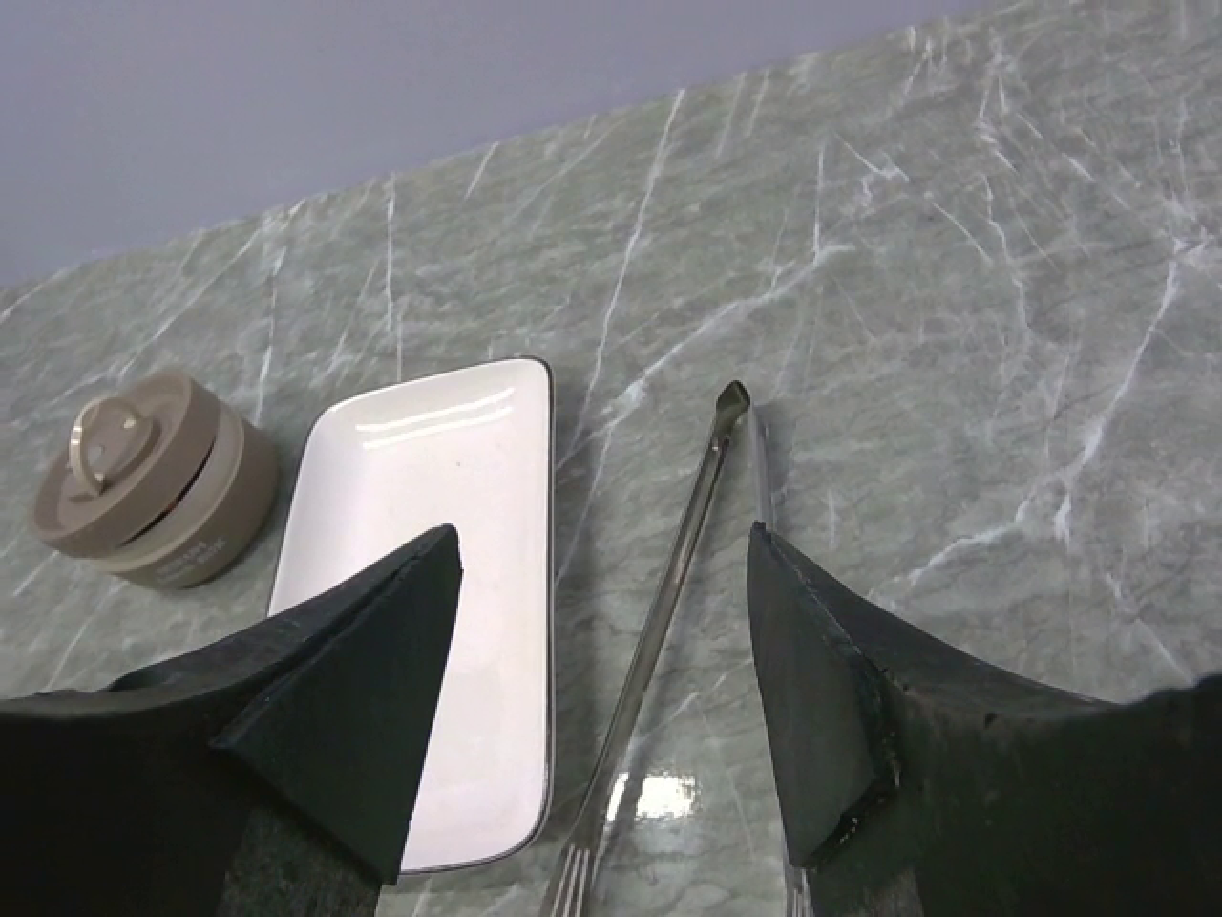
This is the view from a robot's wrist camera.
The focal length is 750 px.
Is the lid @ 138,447 neither right of the centre nor in the exact middle of the photo?

Yes.

Which side border of the image, right or left, has more space between it and the lid?

Right.

Would the centre of the photo get closer to the white plate @ 413,457 if the white plate @ 413,457 were nudged slightly leftward?

No.

